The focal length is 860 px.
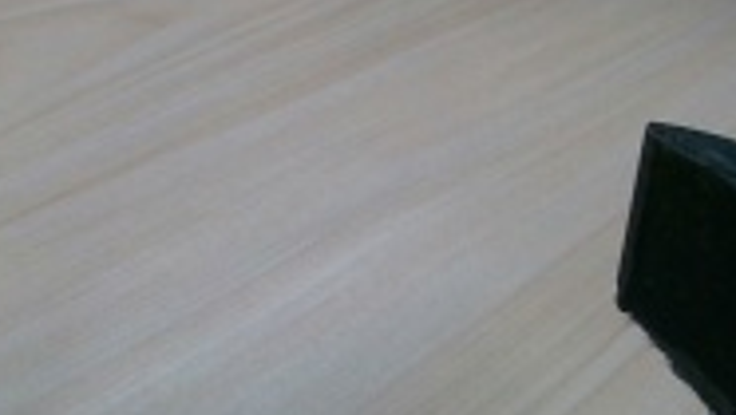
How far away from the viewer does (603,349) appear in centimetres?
21.9

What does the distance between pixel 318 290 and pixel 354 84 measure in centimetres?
8.1

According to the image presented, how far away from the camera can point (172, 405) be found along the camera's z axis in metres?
0.18

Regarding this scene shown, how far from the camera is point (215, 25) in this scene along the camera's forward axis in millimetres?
271

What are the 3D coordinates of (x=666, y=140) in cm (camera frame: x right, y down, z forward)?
(3.1, -0.8, 9.8)

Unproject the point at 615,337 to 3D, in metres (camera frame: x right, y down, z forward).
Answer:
(0.057, 0.030, 0.223)

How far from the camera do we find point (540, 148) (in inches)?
10.46

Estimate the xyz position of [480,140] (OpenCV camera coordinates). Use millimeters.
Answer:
(32, -20, 261)

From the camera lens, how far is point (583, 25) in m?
0.32

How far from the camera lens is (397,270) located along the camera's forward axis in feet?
0.72

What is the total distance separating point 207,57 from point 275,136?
38mm

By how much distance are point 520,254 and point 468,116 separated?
5.3 centimetres

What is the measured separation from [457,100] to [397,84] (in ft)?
0.06

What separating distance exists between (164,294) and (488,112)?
0.397 ft

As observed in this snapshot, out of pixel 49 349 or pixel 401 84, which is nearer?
pixel 49 349

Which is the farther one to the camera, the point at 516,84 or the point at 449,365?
the point at 516,84

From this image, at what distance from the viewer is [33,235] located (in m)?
0.20

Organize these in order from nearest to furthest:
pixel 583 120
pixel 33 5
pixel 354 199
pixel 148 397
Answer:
pixel 148 397
pixel 354 199
pixel 33 5
pixel 583 120

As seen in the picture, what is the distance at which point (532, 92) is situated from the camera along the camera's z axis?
28.3 centimetres

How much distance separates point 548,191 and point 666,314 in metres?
0.15

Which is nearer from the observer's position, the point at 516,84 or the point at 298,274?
the point at 298,274

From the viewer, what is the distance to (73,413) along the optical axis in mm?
174

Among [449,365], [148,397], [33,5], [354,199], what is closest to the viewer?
[148,397]
